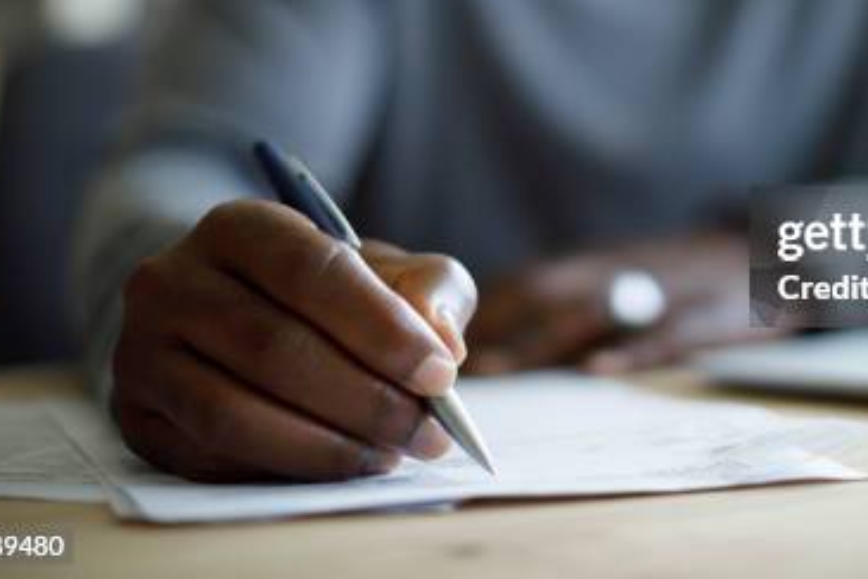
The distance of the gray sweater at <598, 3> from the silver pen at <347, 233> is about six hundred sixty-nine millimetres.
